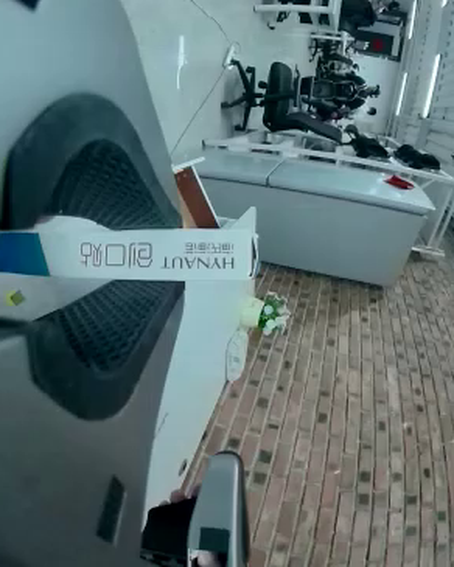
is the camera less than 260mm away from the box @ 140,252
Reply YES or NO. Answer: YES
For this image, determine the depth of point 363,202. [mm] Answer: 929
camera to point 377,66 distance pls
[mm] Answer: 2545
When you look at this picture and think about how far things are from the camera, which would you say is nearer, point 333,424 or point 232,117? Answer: point 333,424
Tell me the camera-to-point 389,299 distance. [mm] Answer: 1181
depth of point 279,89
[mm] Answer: 1395
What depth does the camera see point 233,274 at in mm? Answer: 111
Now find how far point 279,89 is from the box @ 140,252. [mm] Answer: 1971
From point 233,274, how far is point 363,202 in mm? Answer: 1097
